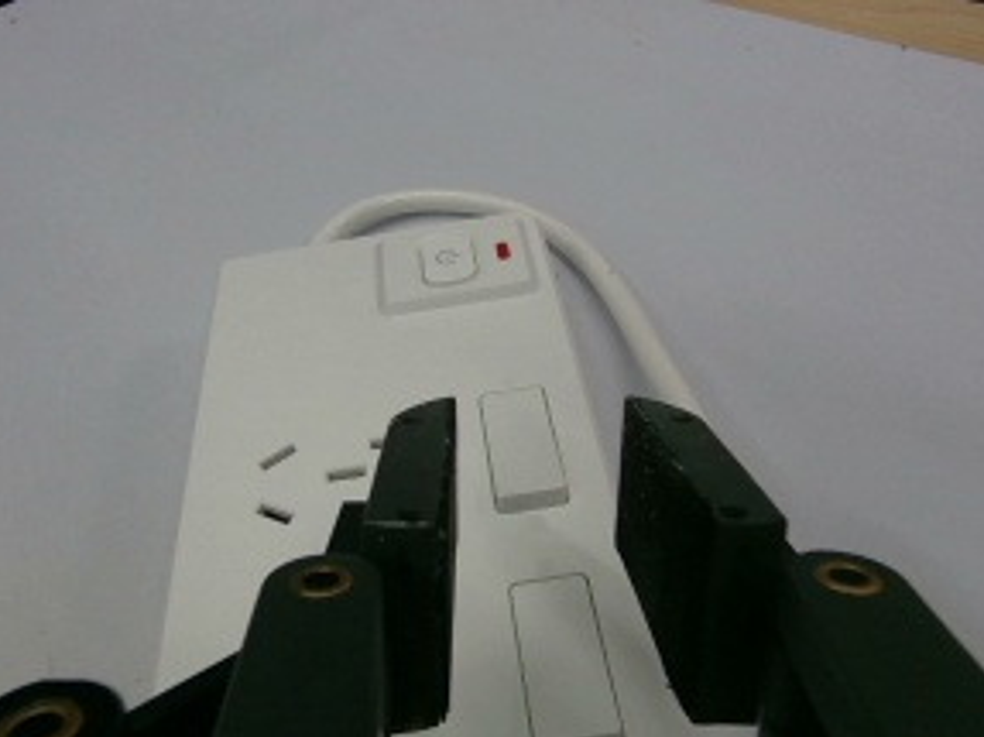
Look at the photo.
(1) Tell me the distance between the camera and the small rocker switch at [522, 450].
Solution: 145 millimeters.
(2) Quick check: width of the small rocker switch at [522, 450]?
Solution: 13 millimeters.
